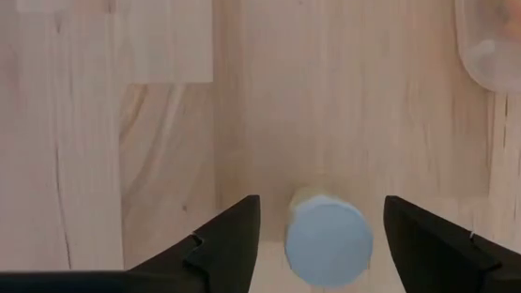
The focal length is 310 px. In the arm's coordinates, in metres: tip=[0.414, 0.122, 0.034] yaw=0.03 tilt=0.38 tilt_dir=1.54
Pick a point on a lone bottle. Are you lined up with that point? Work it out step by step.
Lone bottle: at (328, 239)
Where the gripper would land: (327, 205)
Offset right in the picture ≈ -0.002 m
Offset up in the picture ≈ -0.007 m
Picture right, in the arm's axes = (cos(yaw), sin(yaw)) = (cos(0.03), sin(0.03)) = (1.000, 0.030)
Picture up, in the arm's axes = (-sin(yaw), cos(yaw)) = (-0.030, 1.000)
Move = offset right × picture right + offset up × picture up = -0.002 × (1.000, 0.030) + (-0.007) × (-0.030, 1.000) = (-0.002, -0.007) m
Goal = tip + move = (0.414, 0.122) + (-0.002, -0.007) = (0.412, 0.115) m
Distance to move = √((-0.002)² + (-0.007)²) = 0.007 m
Lined up (within 0.02 m)? 0.007 < 0.02, so yes
